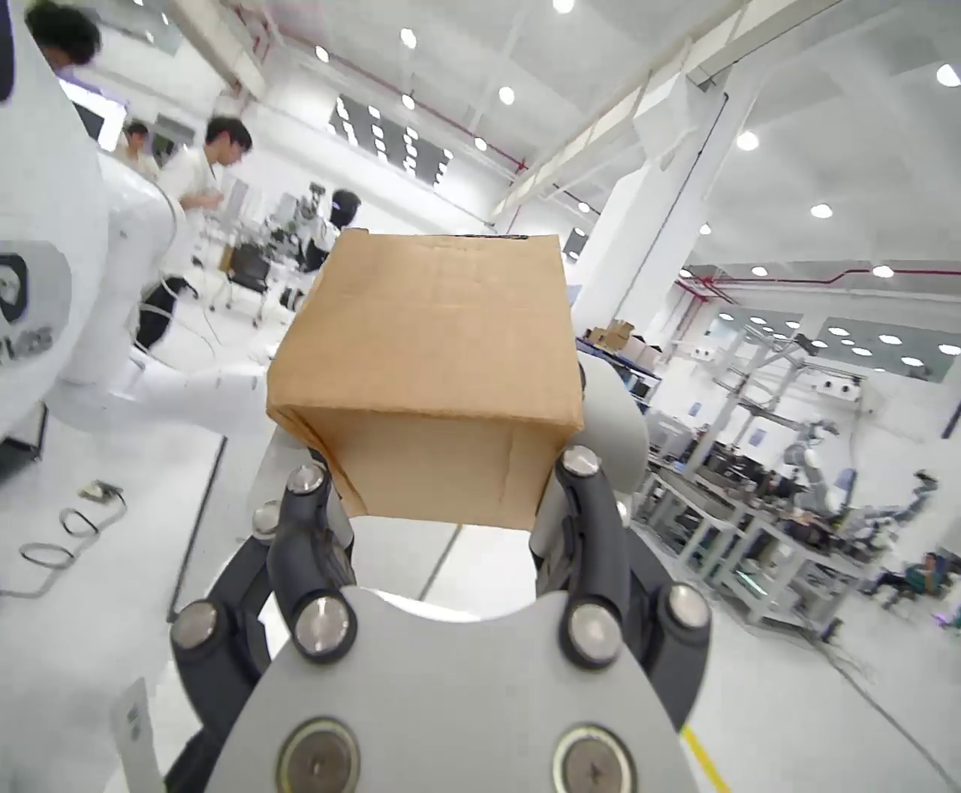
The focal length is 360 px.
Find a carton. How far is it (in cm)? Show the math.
Location: (427, 353)
Edges: (267, 378), (579, 383)
Size in the image = sqrt((579 - 267)**2 + (383 - 378)**2) = 312 px
True size ~ 7.7 cm
Depth = focal length * true size / size in the image = 360 * 7.7 / 312 = 8.9 cm
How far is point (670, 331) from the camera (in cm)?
686.1
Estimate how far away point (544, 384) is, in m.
0.088
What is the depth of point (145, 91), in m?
4.997
